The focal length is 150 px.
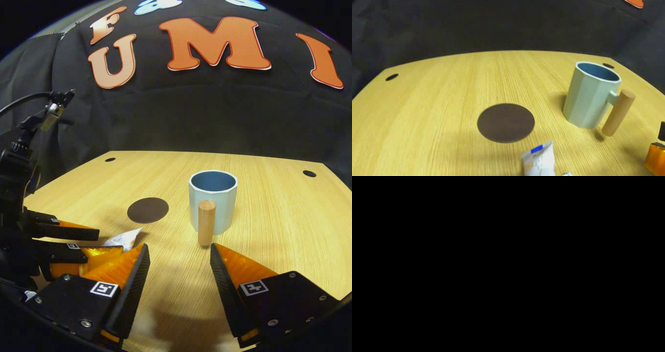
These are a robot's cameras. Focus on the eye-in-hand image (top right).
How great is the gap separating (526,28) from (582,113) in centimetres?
37.3

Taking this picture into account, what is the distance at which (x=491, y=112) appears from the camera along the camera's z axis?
0.791ft

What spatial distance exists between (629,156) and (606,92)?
5.11 inches

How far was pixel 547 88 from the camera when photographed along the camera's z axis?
31.7 cm

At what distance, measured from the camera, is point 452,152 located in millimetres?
176

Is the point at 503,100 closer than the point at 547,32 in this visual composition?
Yes

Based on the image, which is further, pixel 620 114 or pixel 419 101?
pixel 419 101

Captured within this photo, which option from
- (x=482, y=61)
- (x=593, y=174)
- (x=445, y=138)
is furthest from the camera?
(x=482, y=61)

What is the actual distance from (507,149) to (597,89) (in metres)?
0.149

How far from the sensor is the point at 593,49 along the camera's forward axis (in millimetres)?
551

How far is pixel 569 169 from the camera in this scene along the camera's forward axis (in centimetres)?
15.1

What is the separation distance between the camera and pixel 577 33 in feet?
1.586

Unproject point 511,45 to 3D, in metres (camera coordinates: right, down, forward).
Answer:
(0.006, -0.169, 0.507)

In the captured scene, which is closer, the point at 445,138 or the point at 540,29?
the point at 445,138

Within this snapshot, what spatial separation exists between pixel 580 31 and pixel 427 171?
2.000ft

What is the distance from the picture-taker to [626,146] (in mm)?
178

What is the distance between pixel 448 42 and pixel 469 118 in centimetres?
34.2

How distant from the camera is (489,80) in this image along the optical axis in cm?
33.6

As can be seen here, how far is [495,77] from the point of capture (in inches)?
13.79

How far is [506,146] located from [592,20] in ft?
1.786

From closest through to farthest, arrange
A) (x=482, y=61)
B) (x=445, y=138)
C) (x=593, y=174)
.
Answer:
(x=593, y=174)
(x=445, y=138)
(x=482, y=61)

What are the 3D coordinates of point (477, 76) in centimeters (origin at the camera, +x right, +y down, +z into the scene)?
(-7.3, -3.4, 35.3)

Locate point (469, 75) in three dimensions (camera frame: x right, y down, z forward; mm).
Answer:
(-91, -36, 354)
